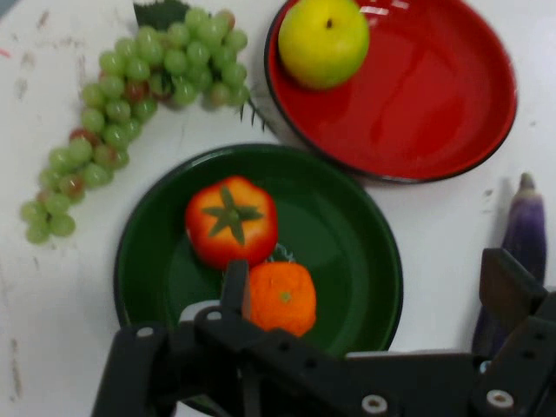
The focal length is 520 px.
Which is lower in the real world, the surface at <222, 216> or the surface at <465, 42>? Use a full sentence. The one that's lower is the surface at <465, 42>.
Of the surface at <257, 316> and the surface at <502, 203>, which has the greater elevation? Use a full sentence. Of the surface at <257, 316> and the surface at <502, 203>, the surface at <257, 316> is higher.
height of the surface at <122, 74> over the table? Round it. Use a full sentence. The surface at <122, 74> is 5 cm above the table.
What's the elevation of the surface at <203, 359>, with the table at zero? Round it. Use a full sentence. The surface at <203, 359> is 28 cm above the table.
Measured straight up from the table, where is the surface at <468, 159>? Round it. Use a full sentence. Relative to the table, the height of the surface at <468, 159> is 3 cm.
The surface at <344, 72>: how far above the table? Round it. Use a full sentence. The surface at <344, 72> is 4 cm above the table.
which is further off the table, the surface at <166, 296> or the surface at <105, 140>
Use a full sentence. The one that's higher is the surface at <105, 140>.
